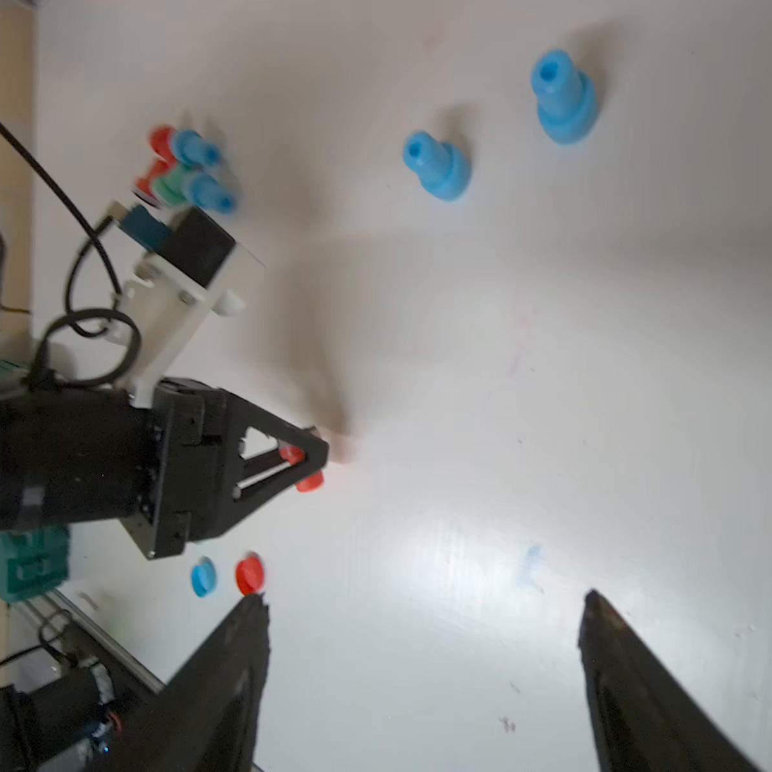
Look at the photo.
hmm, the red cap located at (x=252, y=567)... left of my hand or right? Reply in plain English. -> In this image, the red cap located at (x=252, y=567) sits on the gripper's left.
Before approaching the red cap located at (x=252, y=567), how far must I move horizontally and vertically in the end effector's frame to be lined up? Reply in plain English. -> Aligning the claw with the red cap located at (x=252, y=567) in gripper coordinates takes 13.2 cm to the left and 17.9 cm down.
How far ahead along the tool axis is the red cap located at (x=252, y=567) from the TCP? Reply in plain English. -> Moving straight along its axis, the tool tip reaches the level of the red cap located at (x=252, y=567) after 17.1 cm.
